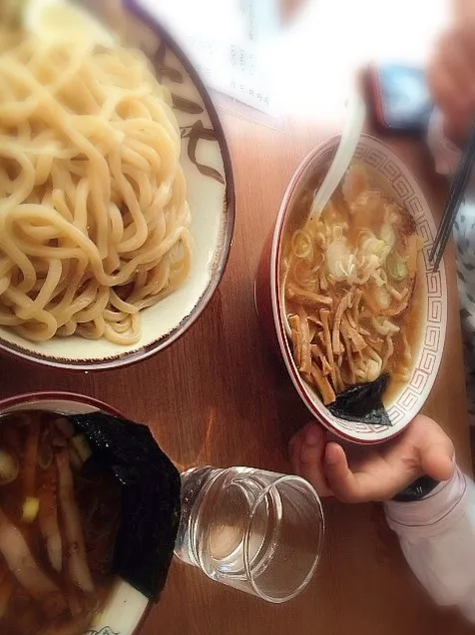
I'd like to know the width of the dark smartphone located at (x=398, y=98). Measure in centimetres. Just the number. 5.9
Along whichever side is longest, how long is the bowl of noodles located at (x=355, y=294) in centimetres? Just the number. 20.8
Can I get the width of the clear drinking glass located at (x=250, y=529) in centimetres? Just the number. 7.2
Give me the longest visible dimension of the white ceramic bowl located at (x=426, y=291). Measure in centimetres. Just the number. 21.1
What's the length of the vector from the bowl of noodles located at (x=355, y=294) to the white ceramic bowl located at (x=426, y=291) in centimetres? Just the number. 6.0
